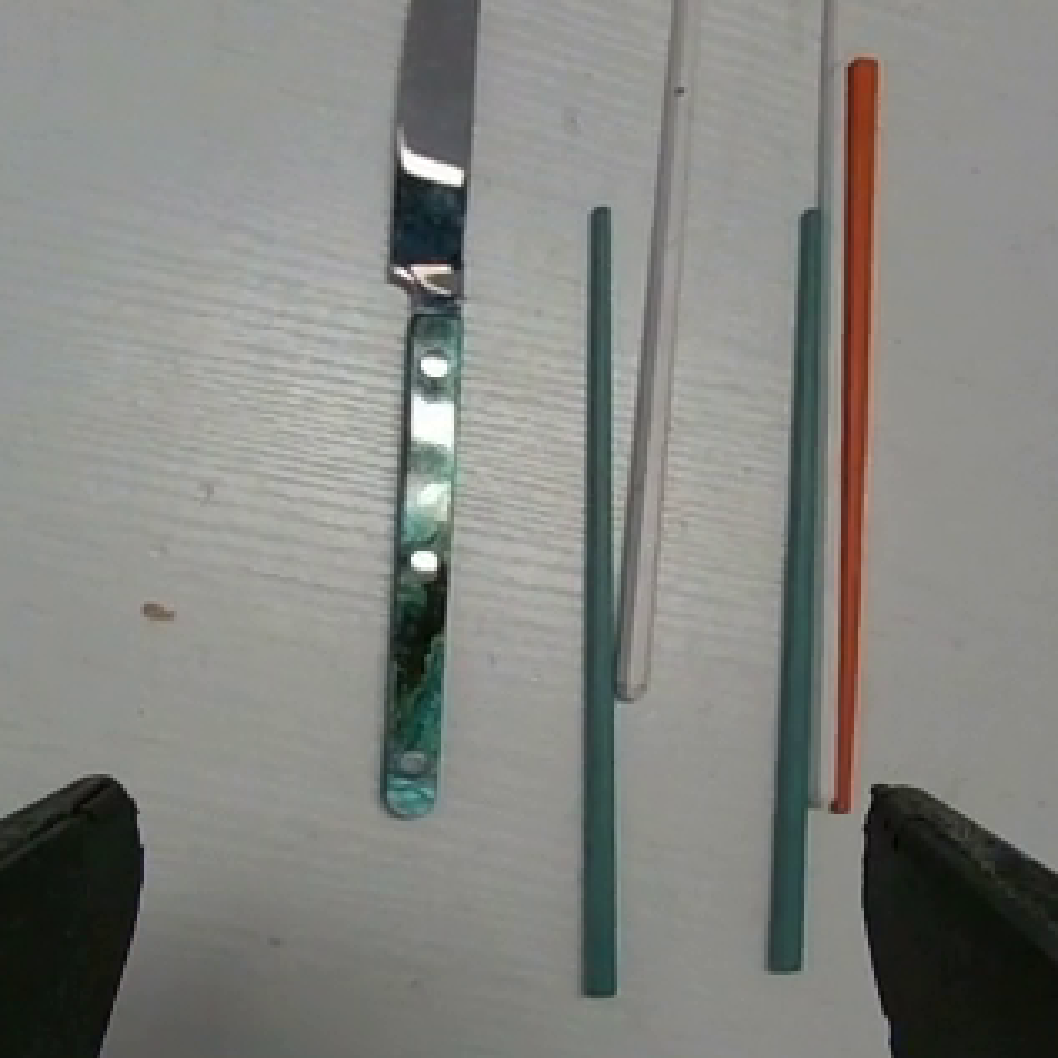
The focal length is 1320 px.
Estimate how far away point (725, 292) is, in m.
0.32
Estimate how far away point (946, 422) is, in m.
0.33
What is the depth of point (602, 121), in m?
0.31
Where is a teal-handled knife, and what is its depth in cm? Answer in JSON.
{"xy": [438, 78], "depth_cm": 30.5}
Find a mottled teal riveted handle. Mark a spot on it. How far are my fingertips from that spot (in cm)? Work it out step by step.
Where the fingertips would meet: at (495, 814), depth ≈ 14.9 cm
Mottled teal riveted handle: at (438, 328), depth ≈ 30.1 cm
Forward = object depth - fingertip depth = 30.1 - 14.9 = 15.2 cm
Right of the fingertips ≈ -1.8 cm
Down from the fingertips ≈ -9.4 cm
Total distance = √(forward² + right² + down²) = √(15.2² + (-1.8)² + (-9.4)²) = 18.0 cm
